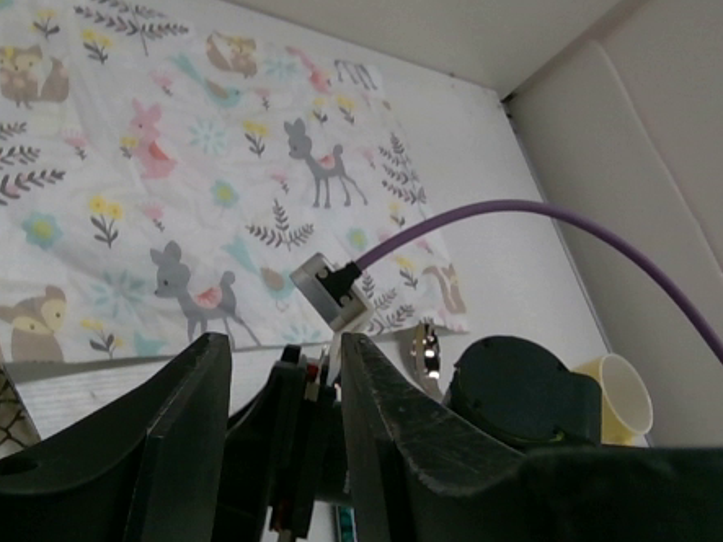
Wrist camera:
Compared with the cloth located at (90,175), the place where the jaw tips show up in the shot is lower.
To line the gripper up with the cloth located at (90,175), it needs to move 15.7 cm left.
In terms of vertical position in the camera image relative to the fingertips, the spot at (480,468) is further down.
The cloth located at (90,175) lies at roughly 48.5 cm from the camera.
